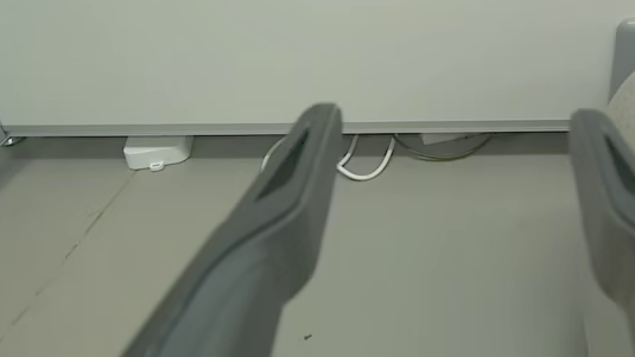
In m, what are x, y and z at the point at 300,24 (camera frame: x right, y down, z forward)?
(-0.024, -0.203, 0.773)

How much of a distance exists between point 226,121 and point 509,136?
1.430 feet

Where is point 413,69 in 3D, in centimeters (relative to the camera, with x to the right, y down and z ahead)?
(12.7, -14.8, 77.9)

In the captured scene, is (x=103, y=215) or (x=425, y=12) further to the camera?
(x=103, y=215)

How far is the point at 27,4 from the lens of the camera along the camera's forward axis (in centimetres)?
84.7

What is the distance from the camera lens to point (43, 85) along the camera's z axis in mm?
937

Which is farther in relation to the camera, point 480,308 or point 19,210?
point 19,210

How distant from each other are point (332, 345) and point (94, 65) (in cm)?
51.9

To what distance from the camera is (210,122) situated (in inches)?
36.10

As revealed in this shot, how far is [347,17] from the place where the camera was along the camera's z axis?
75.0cm

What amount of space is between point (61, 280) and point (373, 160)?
0.429 meters

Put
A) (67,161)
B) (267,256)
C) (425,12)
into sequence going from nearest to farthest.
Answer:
(267,256) < (425,12) < (67,161)

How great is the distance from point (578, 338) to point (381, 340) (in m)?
0.216

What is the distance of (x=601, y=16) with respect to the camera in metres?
0.664

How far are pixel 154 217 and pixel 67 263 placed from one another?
0.381 feet

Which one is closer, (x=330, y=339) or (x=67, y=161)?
(x=330, y=339)

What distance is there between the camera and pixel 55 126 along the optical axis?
3.230ft

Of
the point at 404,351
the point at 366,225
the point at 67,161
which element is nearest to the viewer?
the point at 404,351

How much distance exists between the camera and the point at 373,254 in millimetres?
768

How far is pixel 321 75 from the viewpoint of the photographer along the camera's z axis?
0.818 meters

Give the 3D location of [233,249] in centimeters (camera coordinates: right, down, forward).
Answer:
(-1.1, 0.9, 8.3)

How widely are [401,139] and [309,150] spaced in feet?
2.784

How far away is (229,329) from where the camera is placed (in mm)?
76
